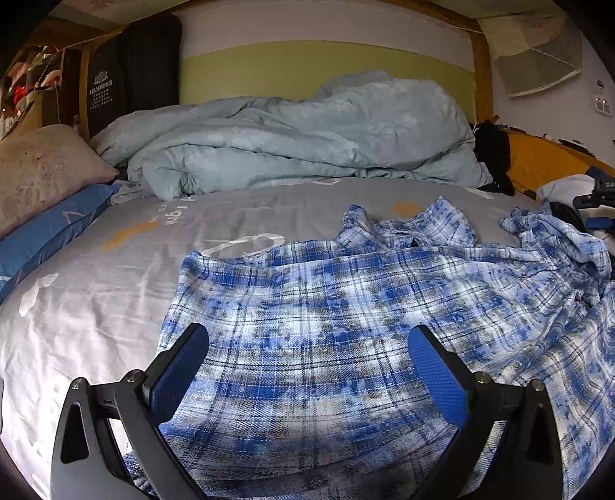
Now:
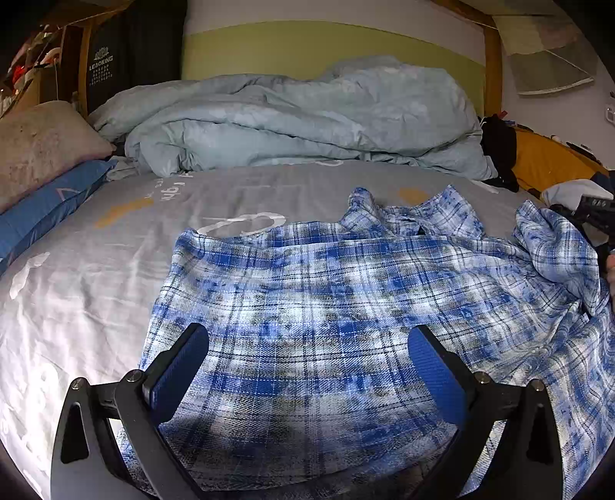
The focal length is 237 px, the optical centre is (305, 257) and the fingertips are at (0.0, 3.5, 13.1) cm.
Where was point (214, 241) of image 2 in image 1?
[217, 262]
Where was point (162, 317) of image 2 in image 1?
[171, 332]
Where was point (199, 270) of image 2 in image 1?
[204, 290]
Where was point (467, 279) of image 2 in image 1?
[458, 285]
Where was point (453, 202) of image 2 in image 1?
[445, 212]
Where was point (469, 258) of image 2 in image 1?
[461, 266]
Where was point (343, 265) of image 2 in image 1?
[338, 280]
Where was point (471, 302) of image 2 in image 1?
[463, 307]
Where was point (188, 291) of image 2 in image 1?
[194, 308]
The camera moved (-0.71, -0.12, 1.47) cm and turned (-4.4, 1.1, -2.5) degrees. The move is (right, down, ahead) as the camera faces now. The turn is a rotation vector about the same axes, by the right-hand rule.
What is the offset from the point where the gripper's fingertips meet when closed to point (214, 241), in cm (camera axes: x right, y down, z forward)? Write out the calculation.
Same point in image 1: (217, 262)
Lens distortion: small
Corrected for the turn = (217, 262) rotated by (4.4, -1.1, 2.5) degrees = (212, 240)
Shift in x = 212 - 214 = -2 px, too small to triangulate
Depth ~ 21.3 cm
Right of the camera ~ -8.7 cm
Down from the camera ~ -1.5 cm
From the fingertips = (right, down, depth) - fingertips = (-8.7, -1.5, 21.3) - (0.0, 3.5, 13.1) = (-8.7, -5.0, 8.2) cm
Between the fingers? no
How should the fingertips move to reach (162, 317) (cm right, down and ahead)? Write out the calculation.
Same point in image 1: (171, 332)
Lens distortion: too large to triangulate
Depth ~ 13.7 cm
Right of the camera ~ -9.8 cm
Down from the camera ~ 4.1 cm
From the fingertips = (right, down, depth) - fingertips = (-9.8, 4.1, 13.7) - (0.0, 3.5, 13.1) = (-9.8, 0.6, 0.6) cm
Between the fingers? no
